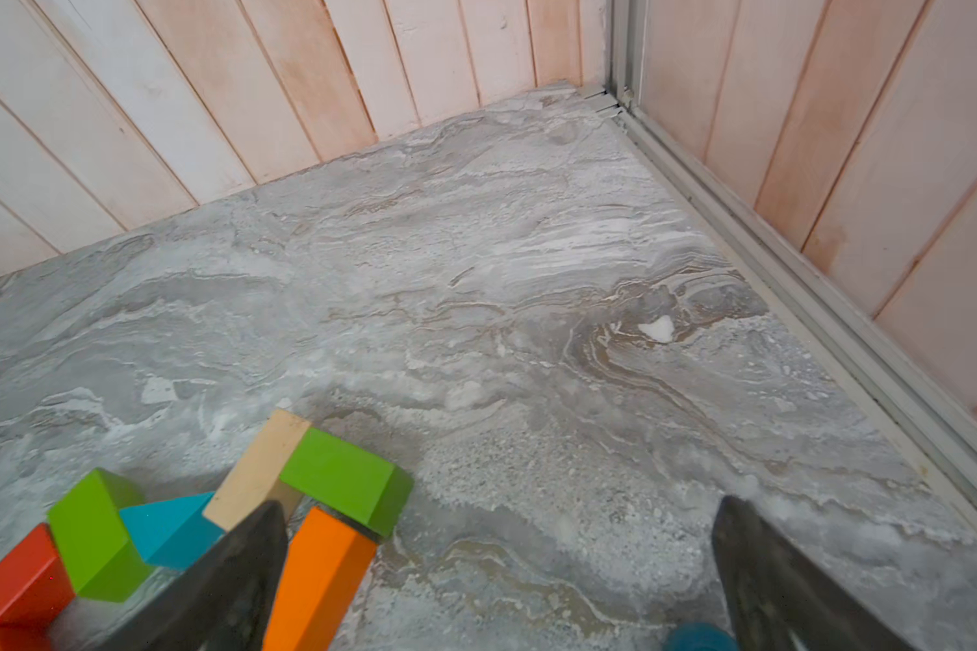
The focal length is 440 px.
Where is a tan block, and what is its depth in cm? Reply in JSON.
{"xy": [253, 485], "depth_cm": 23.4}
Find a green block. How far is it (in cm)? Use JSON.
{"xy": [106, 569], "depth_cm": 22.5}
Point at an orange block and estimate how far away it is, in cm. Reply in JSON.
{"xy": [330, 553], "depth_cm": 20.6}
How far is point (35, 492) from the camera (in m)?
0.287
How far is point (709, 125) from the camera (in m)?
0.396
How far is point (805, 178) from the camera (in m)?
0.318
